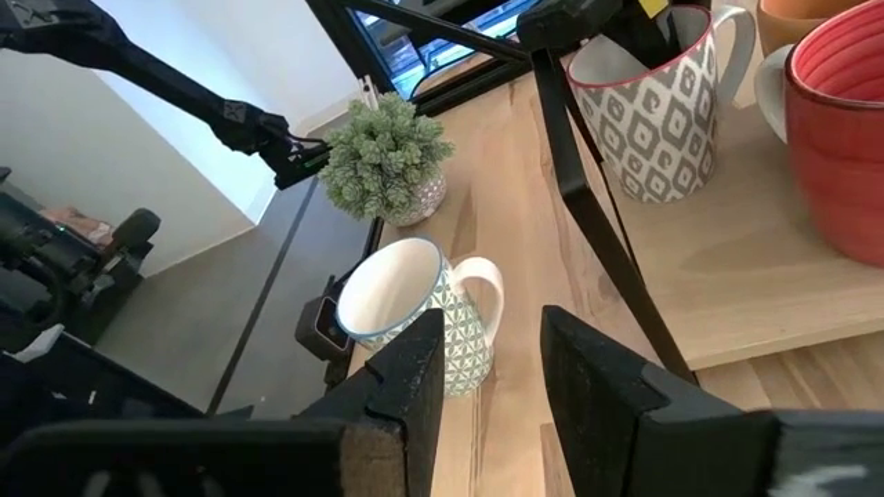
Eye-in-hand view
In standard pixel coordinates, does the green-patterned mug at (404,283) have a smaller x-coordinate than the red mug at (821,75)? yes
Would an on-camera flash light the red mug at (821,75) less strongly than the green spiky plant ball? no
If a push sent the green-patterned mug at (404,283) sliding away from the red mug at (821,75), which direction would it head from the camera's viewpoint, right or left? left
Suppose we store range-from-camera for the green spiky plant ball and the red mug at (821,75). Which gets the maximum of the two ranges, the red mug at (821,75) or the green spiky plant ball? the green spiky plant ball
